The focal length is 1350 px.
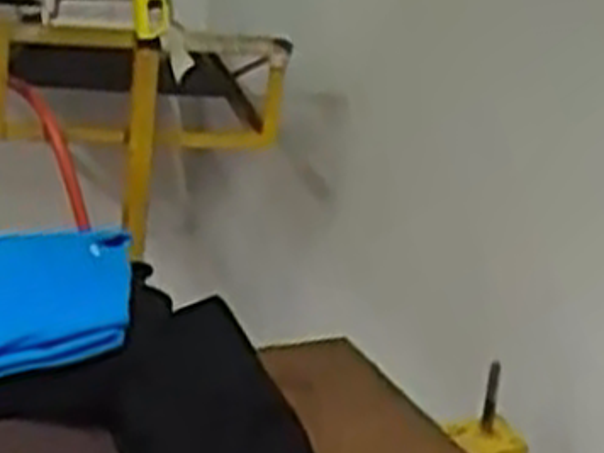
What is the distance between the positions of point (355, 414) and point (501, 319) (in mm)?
195

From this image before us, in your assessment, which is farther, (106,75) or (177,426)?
(106,75)

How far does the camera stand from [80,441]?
114.3 cm

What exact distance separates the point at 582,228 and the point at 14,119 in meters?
0.850

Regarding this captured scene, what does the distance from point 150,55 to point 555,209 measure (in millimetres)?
682

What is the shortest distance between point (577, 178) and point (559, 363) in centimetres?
21.1

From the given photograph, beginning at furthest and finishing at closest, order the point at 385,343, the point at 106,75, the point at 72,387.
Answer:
the point at 106,75 > the point at 385,343 > the point at 72,387

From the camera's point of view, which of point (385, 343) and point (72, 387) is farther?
point (385, 343)

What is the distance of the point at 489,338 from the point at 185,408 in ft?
1.163

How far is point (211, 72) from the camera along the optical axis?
2062 mm

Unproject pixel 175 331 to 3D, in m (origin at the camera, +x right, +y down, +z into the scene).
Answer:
(-0.118, 0.098, 1.278)

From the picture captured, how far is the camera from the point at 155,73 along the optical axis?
1.872 m

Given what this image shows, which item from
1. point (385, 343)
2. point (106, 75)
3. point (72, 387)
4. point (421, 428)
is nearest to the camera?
point (72, 387)

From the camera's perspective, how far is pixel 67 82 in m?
2.023

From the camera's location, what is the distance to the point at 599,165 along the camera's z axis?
4.435ft

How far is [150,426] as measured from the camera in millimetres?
1202

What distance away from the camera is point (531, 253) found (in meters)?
1.391

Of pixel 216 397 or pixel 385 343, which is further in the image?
pixel 385 343

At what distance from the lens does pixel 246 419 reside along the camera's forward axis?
124.3 cm

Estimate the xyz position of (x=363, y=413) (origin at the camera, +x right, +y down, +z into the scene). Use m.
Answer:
(0.060, 0.180, 1.320)

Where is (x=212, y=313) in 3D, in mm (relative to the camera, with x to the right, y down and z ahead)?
(-87, 84, 1327)

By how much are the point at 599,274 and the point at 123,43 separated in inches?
32.62

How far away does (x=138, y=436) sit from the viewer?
1186 millimetres
